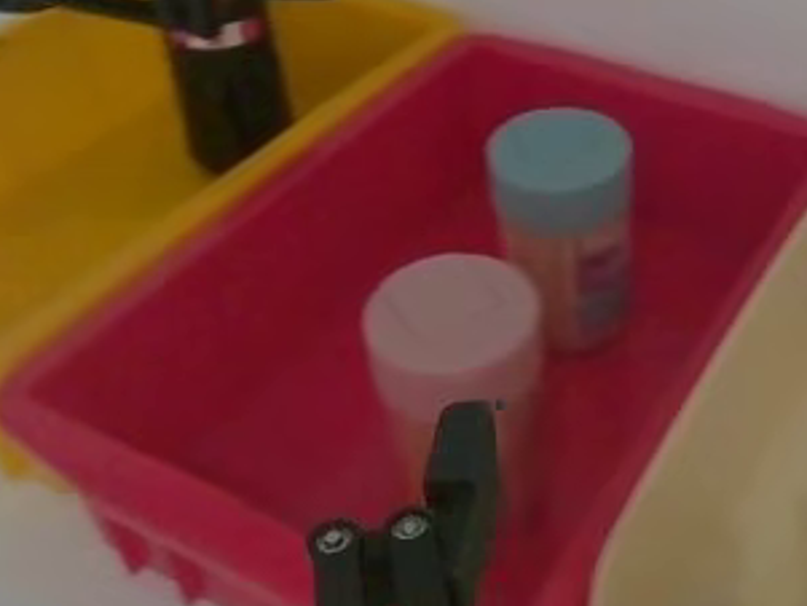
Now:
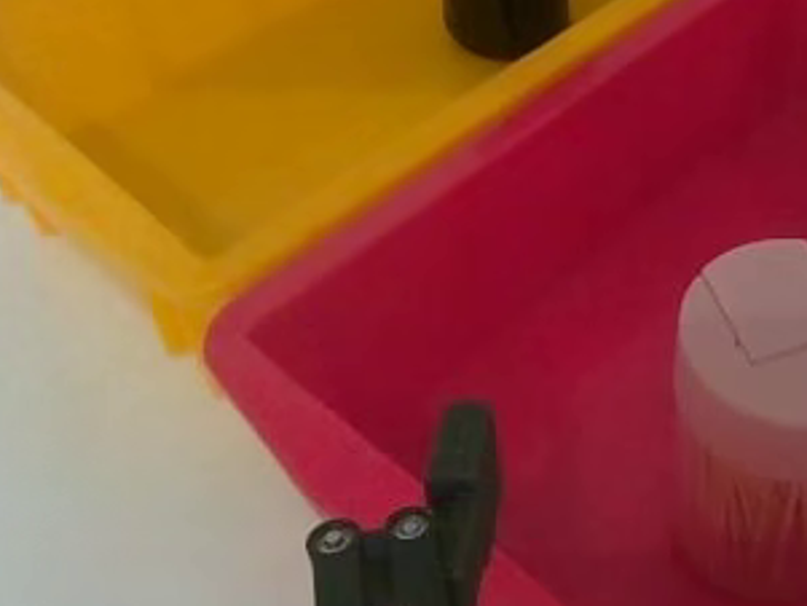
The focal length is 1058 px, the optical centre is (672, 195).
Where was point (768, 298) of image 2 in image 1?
[430, 295]
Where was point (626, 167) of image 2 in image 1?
[344, 238]
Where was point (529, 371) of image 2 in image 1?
[283, 410]
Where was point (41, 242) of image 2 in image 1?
out of view
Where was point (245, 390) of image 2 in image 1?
[32, 430]
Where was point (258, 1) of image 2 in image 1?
[13, 156]
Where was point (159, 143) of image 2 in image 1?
out of view
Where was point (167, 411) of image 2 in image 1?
out of view
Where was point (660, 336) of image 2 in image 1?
hidden
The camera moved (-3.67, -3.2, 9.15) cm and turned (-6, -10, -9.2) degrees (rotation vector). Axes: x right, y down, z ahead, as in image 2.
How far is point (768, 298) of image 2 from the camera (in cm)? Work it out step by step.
Match in image 1: (430, 295)
Lens distortion: small
With the camera's turn undone = (430, 295) rotated by (6, 10, 9.2) degrees = (615, 159)
Shift in x = 615 - 768 = -153 px
Pixels from centre = 615 - 672 = -57 px
Depth = (focal length * move right - pixels from centre * move ahead) / shift = (1058 * (-3.67) - (-57) * 9.15) / (-153) = (-3882.86 - (-521.55)) / (-153) = -3361.31 / (-153) = 22.0 cm
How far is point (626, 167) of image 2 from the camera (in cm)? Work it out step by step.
Match in image 1: (344, 238)
Lens distortion: small
With the camera's turn undone = (344, 238) rotated by (6, 10, 9.2) degrees = (543, 91)
Shift in x = 543 - 626 = -83 px
Pixels from centre = 543 - 672 = -129 px
Depth = (focal length * move right - pixels from centre * move ahead) / shift = (1058 * (-3.67) - (-129) * 9.15) / (-83) = (-3882.86 - (-1180.35)) / (-83) = -2702.51 / (-83) = 32.6 cm
